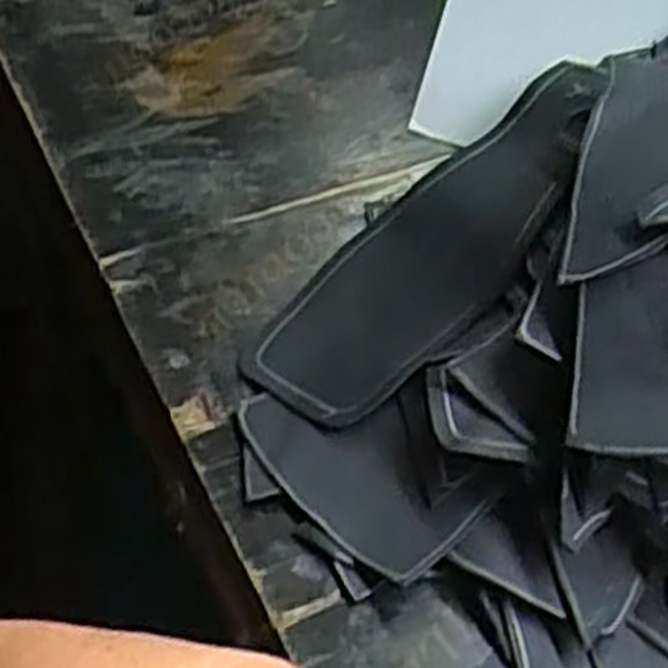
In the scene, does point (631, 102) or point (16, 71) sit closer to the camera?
point (631, 102)

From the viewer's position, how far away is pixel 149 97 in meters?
0.514

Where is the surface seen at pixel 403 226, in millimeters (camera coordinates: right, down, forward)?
(28, -43, 434)

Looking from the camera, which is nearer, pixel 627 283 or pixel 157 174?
pixel 627 283

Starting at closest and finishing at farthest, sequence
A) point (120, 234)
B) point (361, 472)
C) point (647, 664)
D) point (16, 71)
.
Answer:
point (647, 664)
point (361, 472)
point (120, 234)
point (16, 71)

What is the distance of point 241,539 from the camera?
0.362m

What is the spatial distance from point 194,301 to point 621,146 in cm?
17.7

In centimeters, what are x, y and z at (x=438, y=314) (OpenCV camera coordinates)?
(3.8, -0.7, 39.0)

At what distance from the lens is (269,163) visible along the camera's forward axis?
482 millimetres

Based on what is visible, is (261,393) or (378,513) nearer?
(378,513)

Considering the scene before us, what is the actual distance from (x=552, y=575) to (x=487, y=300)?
4.06 inches

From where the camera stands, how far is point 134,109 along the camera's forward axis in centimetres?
51.1

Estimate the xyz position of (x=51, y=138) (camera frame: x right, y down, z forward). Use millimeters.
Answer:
(-129, -89, 505)

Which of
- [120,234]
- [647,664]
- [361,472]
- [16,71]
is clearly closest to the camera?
[647,664]

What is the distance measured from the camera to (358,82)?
0.516 metres

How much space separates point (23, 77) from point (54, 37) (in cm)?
2.9

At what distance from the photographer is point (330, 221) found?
459 mm

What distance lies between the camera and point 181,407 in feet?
1.309

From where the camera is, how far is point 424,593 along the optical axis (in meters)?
0.347

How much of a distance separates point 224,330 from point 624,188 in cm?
16.4

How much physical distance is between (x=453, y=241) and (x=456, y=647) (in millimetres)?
156

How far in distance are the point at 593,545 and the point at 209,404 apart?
149mm

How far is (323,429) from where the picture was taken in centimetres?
37.9
